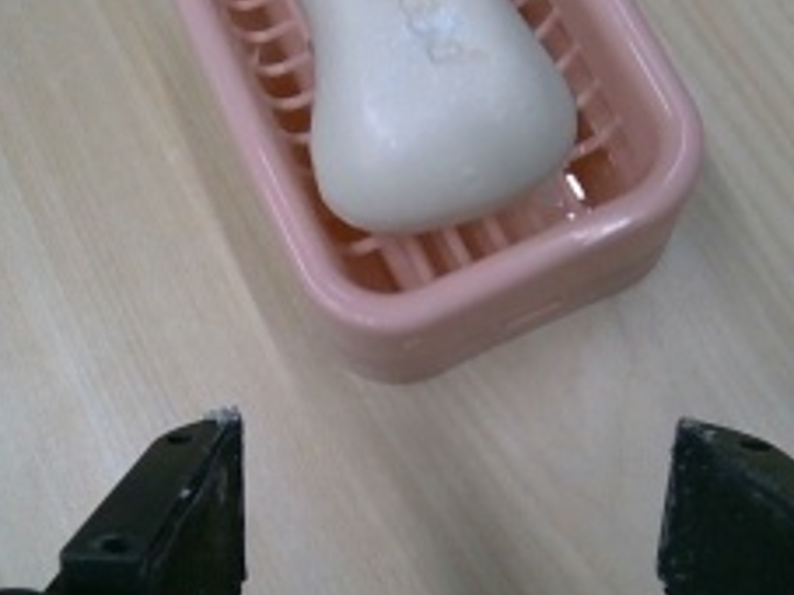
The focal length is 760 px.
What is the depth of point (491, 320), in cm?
15.4
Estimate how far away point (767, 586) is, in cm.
7.9
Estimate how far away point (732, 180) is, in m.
0.174
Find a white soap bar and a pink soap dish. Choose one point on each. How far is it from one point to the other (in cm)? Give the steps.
White soap bar: at (445, 106), depth: about 13.2 cm
Pink soap dish: at (424, 299), depth: about 14.1 cm
Offset across the image: about 3.2 cm
Depth offset = 14.1 - 13.2 = 0.9 cm
Distance = sqrt(offset across the image^2 + depth offset^2) = sqrt(3.2^2 + 0.9^2) = 3.3 cm
